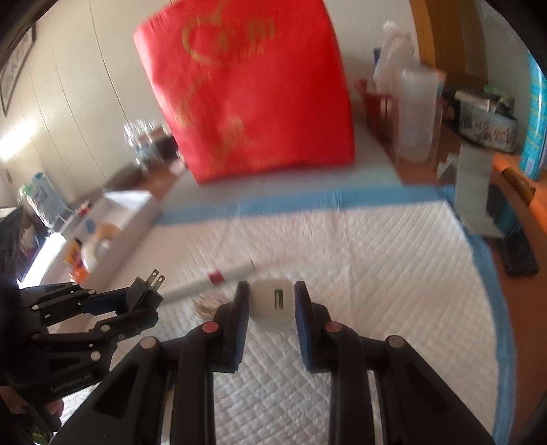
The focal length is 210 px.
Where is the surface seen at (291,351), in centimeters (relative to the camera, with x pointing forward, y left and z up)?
(13.9, -1.5, -8.9)

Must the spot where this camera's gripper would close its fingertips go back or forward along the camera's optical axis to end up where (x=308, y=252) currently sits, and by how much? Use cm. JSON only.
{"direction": "forward", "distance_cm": 7.0}

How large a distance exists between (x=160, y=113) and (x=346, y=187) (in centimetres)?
78.9

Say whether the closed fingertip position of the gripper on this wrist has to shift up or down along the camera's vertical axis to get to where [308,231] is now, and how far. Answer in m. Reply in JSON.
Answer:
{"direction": "up", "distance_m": 0.036}

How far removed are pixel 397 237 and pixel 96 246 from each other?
38.2 cm

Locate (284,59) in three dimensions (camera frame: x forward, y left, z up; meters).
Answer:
(0.178, -0.015, 0.191)

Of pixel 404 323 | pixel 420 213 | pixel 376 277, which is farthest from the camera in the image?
pixel 420 213

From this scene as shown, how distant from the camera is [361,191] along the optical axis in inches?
9.50

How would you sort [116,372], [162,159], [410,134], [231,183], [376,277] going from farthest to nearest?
[162,159], [231,183], [410,134], [376,277], [116,372]

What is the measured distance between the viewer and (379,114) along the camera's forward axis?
0.294 m

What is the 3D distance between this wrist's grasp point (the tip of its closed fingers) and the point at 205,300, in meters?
0.082

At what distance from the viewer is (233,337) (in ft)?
0.239

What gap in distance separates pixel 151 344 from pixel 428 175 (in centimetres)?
34.2

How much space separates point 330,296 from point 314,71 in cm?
23.4

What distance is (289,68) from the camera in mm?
185

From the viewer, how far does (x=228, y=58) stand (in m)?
0.182

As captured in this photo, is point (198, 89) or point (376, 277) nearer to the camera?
point (376, 277)

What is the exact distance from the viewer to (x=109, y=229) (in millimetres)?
255

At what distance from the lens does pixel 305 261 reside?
0.194 m

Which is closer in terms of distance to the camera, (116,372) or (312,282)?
(116,372)

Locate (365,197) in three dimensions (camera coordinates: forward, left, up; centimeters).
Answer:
(23.3, -11.2, 4.0)

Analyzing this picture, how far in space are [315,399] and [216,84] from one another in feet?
1.075

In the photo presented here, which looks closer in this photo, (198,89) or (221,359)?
(221,359)

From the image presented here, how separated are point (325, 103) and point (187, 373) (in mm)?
267

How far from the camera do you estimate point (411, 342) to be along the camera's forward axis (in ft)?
0.381

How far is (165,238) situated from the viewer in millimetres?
271

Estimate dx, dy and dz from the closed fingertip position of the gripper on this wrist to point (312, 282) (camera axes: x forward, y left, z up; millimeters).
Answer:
(47, -34, -8)
